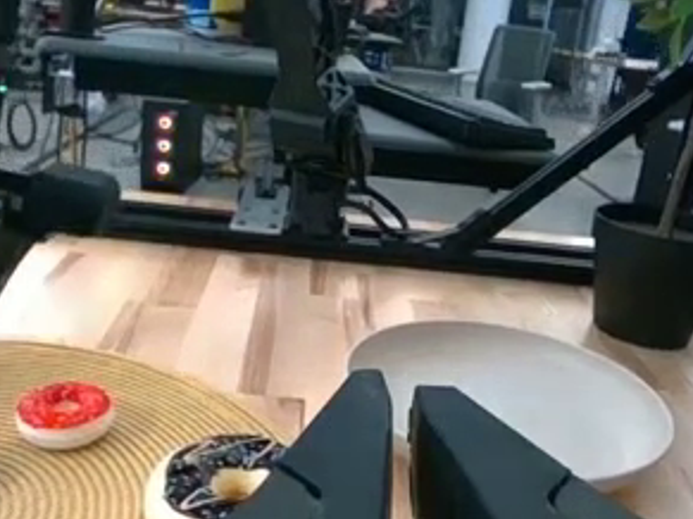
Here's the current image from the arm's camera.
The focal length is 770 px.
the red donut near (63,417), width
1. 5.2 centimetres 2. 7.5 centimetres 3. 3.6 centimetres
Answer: 1
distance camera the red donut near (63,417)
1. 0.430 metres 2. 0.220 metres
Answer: 1
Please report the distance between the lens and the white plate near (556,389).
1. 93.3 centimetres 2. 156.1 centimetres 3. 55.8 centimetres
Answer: 3
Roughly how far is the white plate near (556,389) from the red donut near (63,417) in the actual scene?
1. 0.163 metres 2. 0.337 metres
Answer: 2
